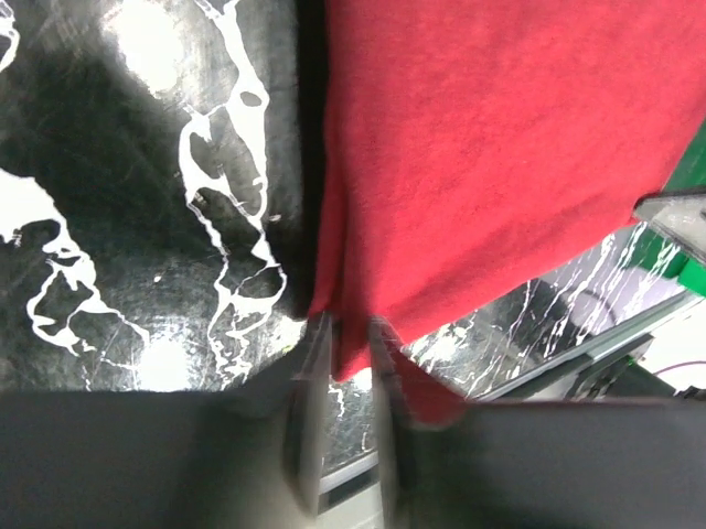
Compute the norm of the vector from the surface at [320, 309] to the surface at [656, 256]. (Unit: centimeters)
Somewhere around 40.5 cm.
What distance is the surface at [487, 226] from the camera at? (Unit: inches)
It's about 7.2 in away.
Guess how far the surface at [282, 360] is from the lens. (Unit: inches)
3.9 in.
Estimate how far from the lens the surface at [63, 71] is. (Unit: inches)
It's 3.5 in away.
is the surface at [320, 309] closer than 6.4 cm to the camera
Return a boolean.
False
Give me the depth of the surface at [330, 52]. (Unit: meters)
About 0.121 m.
